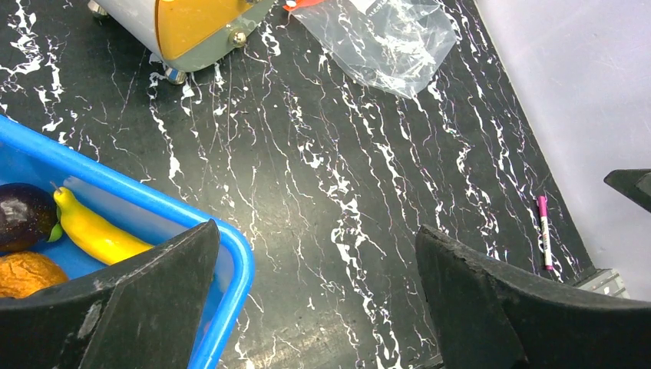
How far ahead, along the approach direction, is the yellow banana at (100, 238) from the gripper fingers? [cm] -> ~9 centimetres.
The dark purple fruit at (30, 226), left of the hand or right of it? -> Left.
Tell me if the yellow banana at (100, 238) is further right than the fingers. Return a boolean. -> False
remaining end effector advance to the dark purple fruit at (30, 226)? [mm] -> ~77 millimetres.
